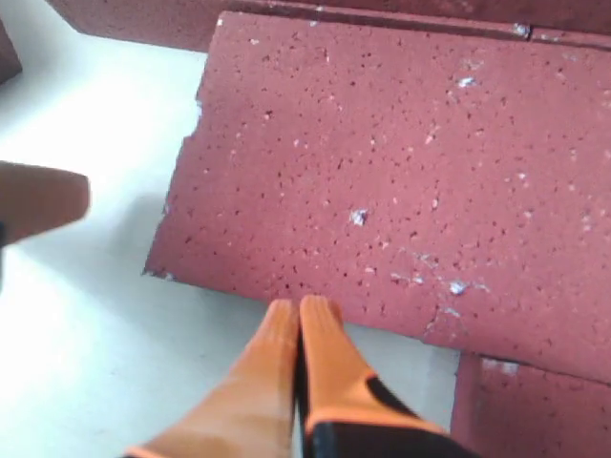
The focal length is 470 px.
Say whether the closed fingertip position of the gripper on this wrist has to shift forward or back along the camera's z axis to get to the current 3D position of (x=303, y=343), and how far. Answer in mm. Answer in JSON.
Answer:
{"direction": "back", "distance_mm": 24}

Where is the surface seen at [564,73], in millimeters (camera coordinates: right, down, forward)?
(98, -50, 179)

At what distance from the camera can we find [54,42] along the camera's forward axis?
0.891ft

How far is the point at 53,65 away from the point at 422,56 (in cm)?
20.5

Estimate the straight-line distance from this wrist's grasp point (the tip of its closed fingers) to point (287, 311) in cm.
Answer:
1.7

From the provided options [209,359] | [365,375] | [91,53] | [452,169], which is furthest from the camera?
[91,53]

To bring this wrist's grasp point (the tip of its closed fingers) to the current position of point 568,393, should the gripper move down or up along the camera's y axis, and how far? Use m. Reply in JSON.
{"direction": "down", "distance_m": 0.028}

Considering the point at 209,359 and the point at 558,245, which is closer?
the point at 558,245

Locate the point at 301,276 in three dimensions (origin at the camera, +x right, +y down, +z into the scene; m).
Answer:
(-0.001, 0.026, 0.176)

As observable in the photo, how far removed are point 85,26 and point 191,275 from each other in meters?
0.163

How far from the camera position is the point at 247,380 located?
0.079m

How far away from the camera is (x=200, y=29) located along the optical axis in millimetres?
232

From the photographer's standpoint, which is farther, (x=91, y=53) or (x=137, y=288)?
(x=91, y=53)

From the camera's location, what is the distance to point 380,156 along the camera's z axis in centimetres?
18.2

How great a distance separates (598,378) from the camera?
0.153 metres

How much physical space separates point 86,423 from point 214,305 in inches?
3.12

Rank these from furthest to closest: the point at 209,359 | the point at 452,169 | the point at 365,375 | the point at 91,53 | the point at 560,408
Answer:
the point at 91,53, the point at 209,359, the point at 452,169, the point at 560,408, the point at 365,375

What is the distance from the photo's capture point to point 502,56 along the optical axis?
184mm

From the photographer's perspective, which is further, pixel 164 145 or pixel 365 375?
pixel 164 145

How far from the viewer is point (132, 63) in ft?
0.854

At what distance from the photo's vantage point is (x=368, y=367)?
86 mm

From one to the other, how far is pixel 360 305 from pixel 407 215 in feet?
0.124

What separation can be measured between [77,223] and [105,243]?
0.020m

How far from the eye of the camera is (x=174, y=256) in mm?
185

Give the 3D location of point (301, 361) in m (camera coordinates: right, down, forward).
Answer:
(-0.001, 0.032, 0.098)

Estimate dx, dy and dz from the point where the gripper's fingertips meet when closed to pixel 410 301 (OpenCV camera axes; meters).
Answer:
(0.038, 0.002, 0.047)

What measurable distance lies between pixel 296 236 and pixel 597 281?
104 millimetres
